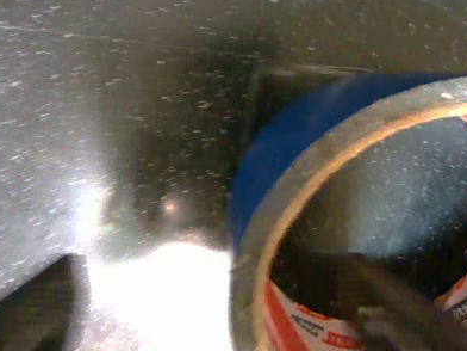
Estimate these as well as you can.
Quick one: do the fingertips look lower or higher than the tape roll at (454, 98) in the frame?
lower
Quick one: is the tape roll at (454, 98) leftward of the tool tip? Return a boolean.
false
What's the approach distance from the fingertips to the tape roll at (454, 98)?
around 1.1 cm
